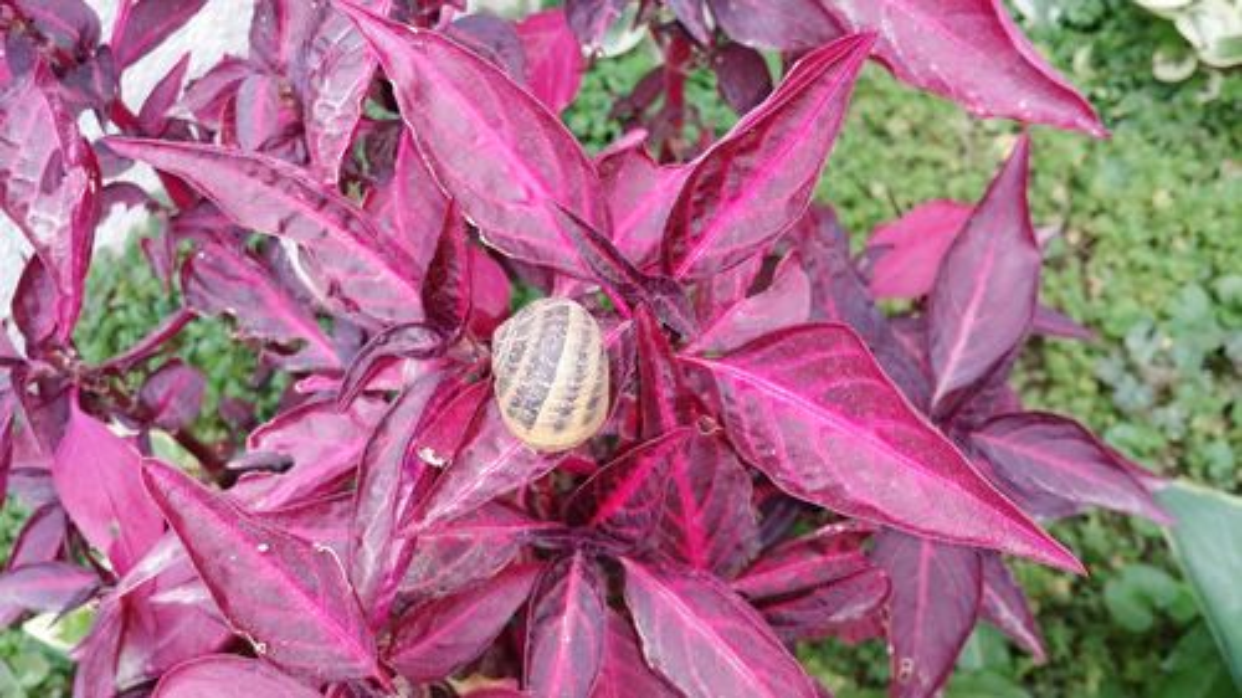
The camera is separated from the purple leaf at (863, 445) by 14.4 inches.
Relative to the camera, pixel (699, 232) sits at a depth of 14.8 inches.
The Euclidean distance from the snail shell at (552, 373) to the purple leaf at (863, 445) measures 2.4 inches.
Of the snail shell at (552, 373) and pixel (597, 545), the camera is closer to the snail shell at (552, 373).
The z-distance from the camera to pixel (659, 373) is 14.7 inches.
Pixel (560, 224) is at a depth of 14.8 inches.
